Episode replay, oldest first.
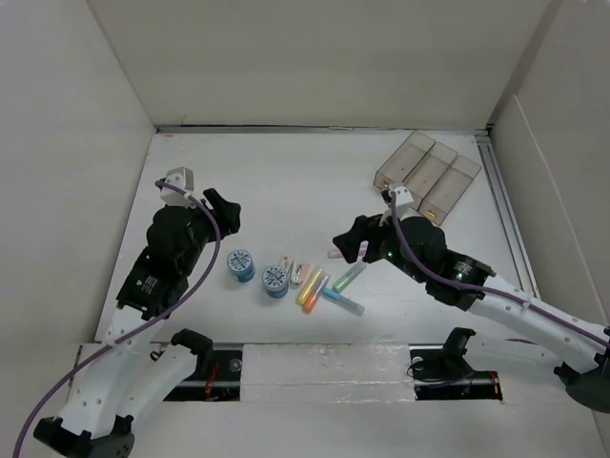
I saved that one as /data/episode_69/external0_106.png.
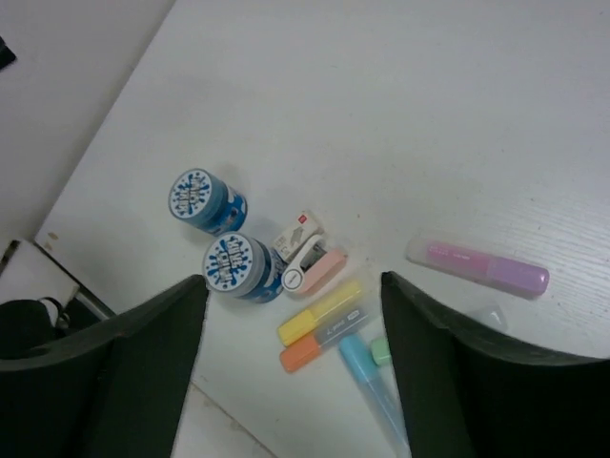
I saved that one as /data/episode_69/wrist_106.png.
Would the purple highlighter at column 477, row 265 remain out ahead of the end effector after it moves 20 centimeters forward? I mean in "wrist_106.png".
No

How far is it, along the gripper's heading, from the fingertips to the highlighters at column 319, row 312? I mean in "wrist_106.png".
9.8 centimeters

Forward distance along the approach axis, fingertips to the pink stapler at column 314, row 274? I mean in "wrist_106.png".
13.0 centimeters

